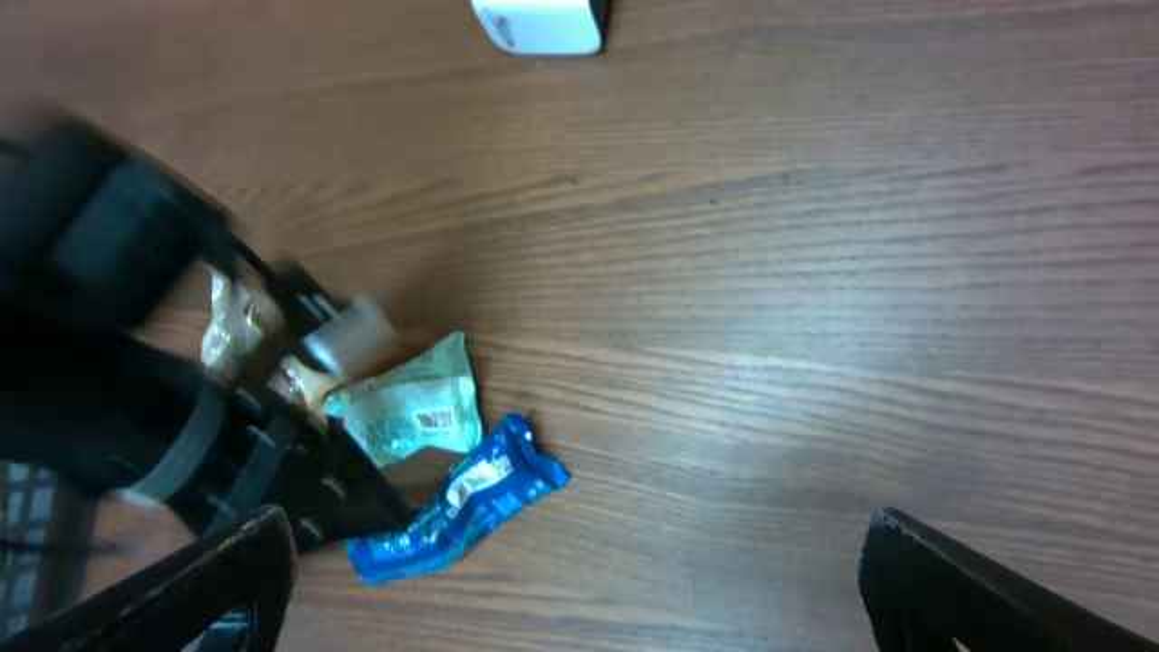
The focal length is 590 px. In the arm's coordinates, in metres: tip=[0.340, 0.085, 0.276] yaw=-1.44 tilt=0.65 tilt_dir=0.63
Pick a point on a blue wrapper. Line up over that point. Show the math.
Blue wrapper: at (504, 473)
Where the gripper would land: (734, 437)
Error right in the image ≈ -0.144 m
Error up in the image ≈ -0.025 m
Image right, in the arm's axes = (cos(yaw), sin(yaw)) = (cos(-1.44), sin(-1.44)) = (0.130, -0.991)
Image up, in the arm's axes = (-sin(yaw), cos(yaw)) = (0.991, 0.130)
Move = error right × image right + error up × image up = -0.144 × (0.130, -0.991) + (-0.025) × (0.991, 0.130) = (-0.043, 0.139) m
Target = tip + move = (0.340, 0.085) + (-0.043, 0.139) = (0.297, 0.224) m
Length of the move = √((-0.043)² + 0.139²) = 0.145 m
Lined up already (within 0.02 m)? 0.145 ≥ 0.02, so no
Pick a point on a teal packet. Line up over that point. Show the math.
Teal packet: at (408, 410)
Where the gripper would land: (734, 437)
Error right in the image ≈ -0.217 m
Error up in the image ≈ 0.014 m
Image right, in the arm's axes = (cos(yaw), sin(yaw)) = (cos(-1.44), sin(-1.44)) = (0.130, -0.991)
Image up, in the arm's axes = (-sin(yaw), cos(yaw)) = (0.991, 0.130)
Move = error right × image right + error up × image up = -0.217 × (0.130, -0.991) + 0.014 × (0.991, 0.130) = (-0.014, 0.217) m
Target = tip + move = (0.340, 0.085) + (-0.014, 0.217) = (0.326, 0.302) m
Length of the move = √((-0.014)² + 0.217²) = 0.217 m
Lined up already (within 0.02 m)? 0.217 ≥ 0.02, so no
